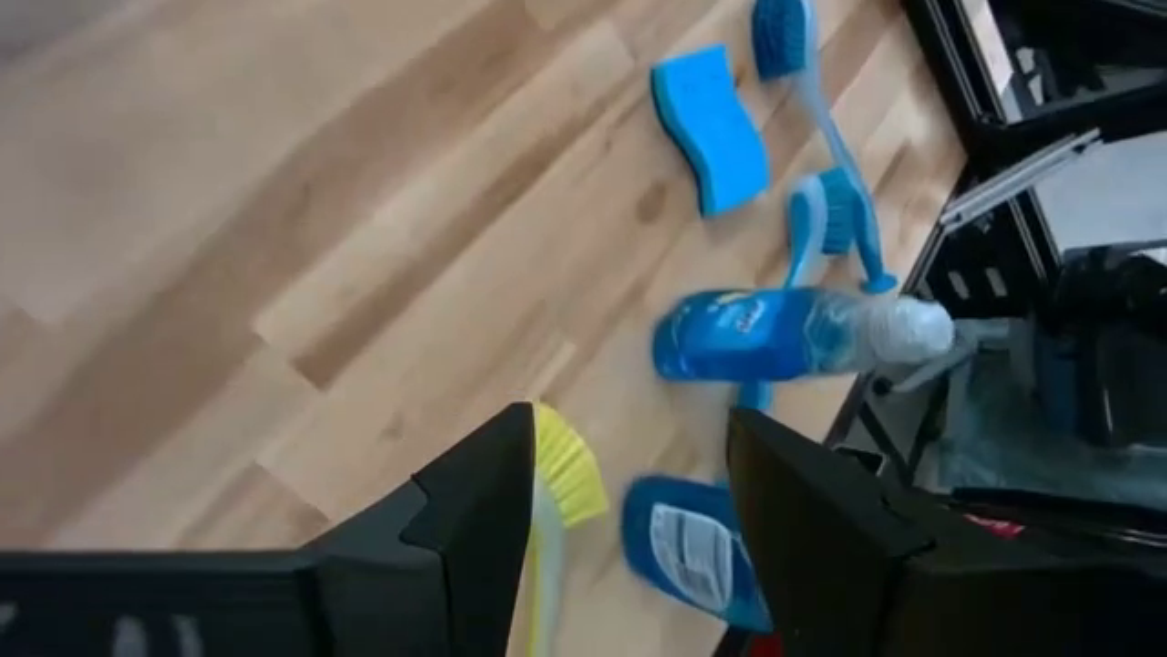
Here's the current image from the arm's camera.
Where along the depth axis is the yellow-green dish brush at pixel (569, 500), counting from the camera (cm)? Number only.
31.5

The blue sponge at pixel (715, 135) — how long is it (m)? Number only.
0.105

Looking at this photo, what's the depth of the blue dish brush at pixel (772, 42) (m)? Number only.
0.441

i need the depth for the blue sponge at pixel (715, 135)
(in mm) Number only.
401

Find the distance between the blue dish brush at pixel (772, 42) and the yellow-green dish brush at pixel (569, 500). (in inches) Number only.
14.3

